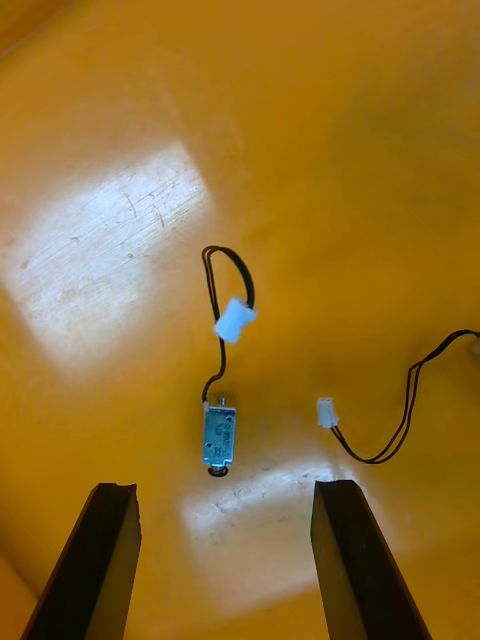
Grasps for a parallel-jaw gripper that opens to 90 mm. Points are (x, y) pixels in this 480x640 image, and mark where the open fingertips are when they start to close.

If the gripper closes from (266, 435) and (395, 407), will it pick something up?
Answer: Yes

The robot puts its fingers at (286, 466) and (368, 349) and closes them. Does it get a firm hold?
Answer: Yes

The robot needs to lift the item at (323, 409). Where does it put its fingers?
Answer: [[286, 430], [372, 408]]

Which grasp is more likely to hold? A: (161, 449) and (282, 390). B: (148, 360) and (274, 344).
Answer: A

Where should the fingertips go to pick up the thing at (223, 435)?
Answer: [[174, 418], [267, 421]]

